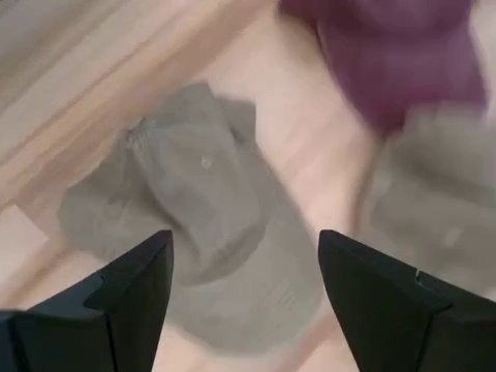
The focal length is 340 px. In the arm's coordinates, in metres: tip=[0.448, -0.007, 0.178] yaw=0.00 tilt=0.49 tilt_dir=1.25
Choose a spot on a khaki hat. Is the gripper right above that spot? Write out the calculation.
Khaki hat: pixel (196, 208)
Spot straight below the gripper: (204, 236)
Gap right in the picture ≈ -0.005 m
Gap up in the picture ≈ 0.020 m
Picture right, in the arm's axes = (cos(yaw), sin(yaw)) = (cos(0.00), sin(0.00)) = (1.000, 0.000)
Picture up, in the arm's axes = (-sin(yaw), cos(yaw)) = (0.000, 1.000)
Move = gap right · picture right + gap up · picture up = -0.005 · (1.000, 0.000) + 0.020 · (0.000, 1.000) = (-0.005, 0.020) m
Goal = tip + move = (0.448, -0.007) + (-0.005, 0.020) = (0.443, 0.013) m
Length of the move = √((-0.005)² + 0.020²) = 0.021 m
Lined up (within 0.02 m)? 0.021 ≥ 0.02, so no
